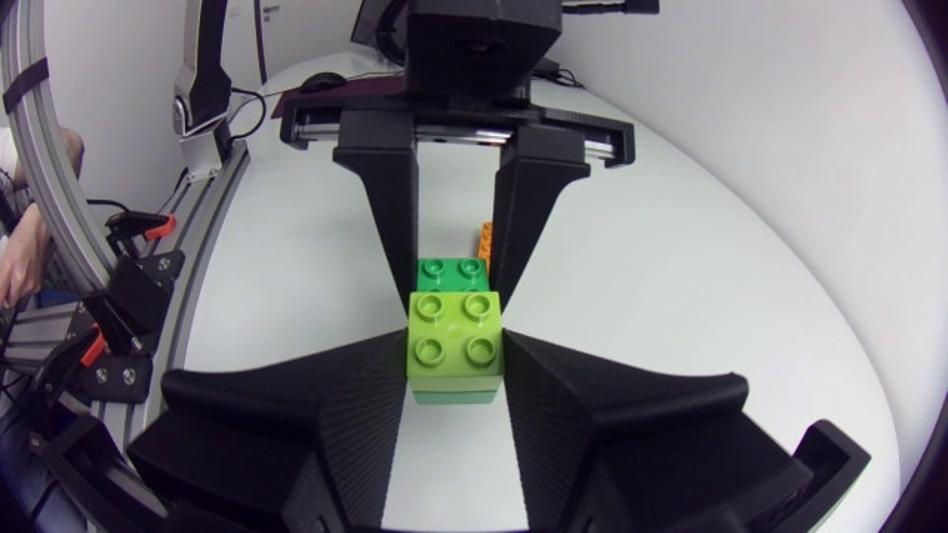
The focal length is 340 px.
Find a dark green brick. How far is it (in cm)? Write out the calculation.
Position in the image: (451, 273)
Edge pixels: (418, 274), (485, 274)
Span in pixels = 485 - 418 = 67 px
Physical span ≈ 2.8 cm
Depth = focal length × physical span / span in pixels = 340 × 2.8 / 67 = 14.2 cm
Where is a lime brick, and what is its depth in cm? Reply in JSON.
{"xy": [455, 341], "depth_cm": 11.5}
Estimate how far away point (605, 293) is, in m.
0.300
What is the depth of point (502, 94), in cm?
11.9
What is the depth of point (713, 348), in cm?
25.1
